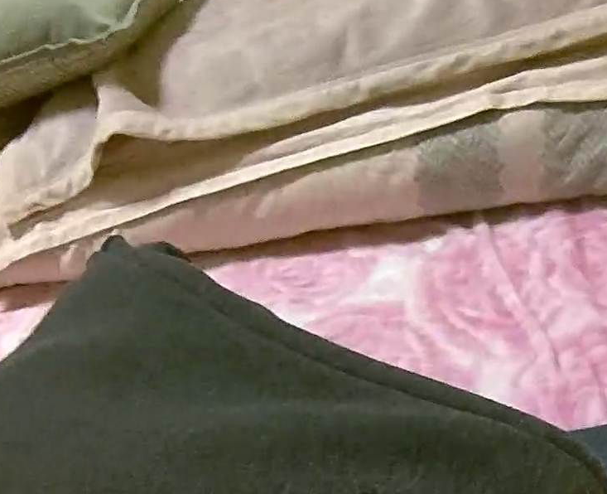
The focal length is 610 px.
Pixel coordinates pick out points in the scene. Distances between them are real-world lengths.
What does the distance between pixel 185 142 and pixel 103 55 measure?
0.441ft

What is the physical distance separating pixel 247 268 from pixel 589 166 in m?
0.292

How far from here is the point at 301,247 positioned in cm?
53.3

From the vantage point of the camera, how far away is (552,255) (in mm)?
454

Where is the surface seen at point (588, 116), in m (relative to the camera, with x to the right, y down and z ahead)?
(0.218, -0.111, 0.459)

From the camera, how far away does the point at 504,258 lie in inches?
18.29

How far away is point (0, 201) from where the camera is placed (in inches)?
22.38

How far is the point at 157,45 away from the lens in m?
0.599

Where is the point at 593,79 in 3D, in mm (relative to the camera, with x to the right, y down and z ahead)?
(223, -144, 459)

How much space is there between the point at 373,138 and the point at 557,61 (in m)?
0.162

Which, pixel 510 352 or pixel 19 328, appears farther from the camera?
pixel 19 328

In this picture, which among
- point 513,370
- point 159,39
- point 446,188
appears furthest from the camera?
point 159,39

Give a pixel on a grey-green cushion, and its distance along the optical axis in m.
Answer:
(26, 16), 0.537 m

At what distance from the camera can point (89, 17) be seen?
0.528m

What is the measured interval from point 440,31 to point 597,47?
0.424ft

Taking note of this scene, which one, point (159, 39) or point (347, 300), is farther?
point (159, 39)

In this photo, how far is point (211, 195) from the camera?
523 millimetres

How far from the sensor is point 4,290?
2.093ft
